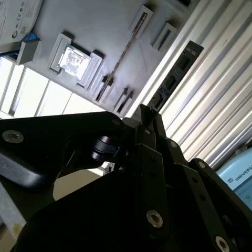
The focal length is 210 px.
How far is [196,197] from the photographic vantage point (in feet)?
0.249

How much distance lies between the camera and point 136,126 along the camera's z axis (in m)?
0.121

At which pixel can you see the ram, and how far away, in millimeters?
[123, 51], 293 millimeters

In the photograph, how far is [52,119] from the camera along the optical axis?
3.56 inches

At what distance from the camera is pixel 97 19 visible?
0.908 ft

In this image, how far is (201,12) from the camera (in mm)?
267

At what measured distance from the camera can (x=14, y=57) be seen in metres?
0.277

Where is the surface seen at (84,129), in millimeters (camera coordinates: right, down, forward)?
(-18, 1, 95)

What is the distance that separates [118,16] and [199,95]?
166 millimetres

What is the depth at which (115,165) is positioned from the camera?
0.109m

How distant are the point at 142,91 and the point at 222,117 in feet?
0.466

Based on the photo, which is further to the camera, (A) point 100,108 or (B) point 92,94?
(A) point 100,108

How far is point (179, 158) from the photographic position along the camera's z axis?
0.110 metres

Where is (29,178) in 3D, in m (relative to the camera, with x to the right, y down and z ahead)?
(-0.031, 0.017, 0.069)

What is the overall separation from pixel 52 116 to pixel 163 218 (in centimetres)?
6.1

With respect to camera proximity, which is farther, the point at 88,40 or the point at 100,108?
the point at 100,108

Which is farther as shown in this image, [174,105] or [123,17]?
[174,105]

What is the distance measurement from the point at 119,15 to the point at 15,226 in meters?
0.272
